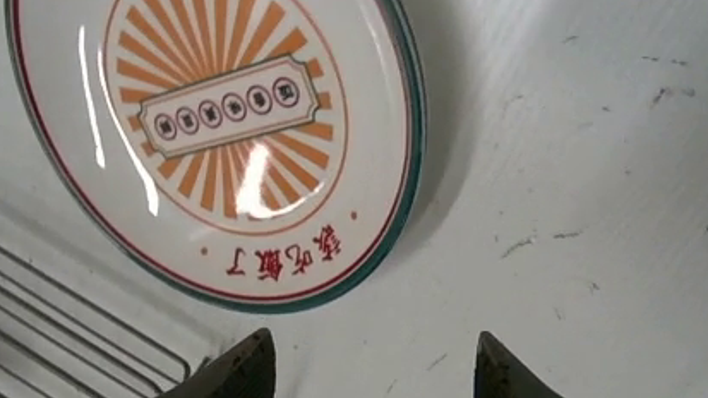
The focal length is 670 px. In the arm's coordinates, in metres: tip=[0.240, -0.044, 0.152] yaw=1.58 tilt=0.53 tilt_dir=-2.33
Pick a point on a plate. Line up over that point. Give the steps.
Plate: pixel (213, 48)
Where the gripper would land: (526, 147)
Gap right in the image ≈ -0.133 m
Gap up in the image ≈ 0.028 m
Image right, in the arm's axes = (cos(yaw), sin(yaw)) = (cos(1.58), sin(1.58)) = (-0.009, 1.000)
Image up, in the arm's axes = (-sin(yaw), cos(yaw)) = (-1.000, -0.009)
Move = gap right * image right + gap up * image up = -0.133 * (-0.009, 1.000) + 0.028 * (-1.000, -0.009) = (-0.027, -0.133) m
Target = tip + move = (0.240, -0.044) + (-0.027, -0.133) = (0.213, -0.177) m
Distance to move = sqrt((-0.027)^2 + (-0.133)^2) = 0.136 m
Lined up to begin with (within 0.02 m)? 0.136 >= 0.02, so no
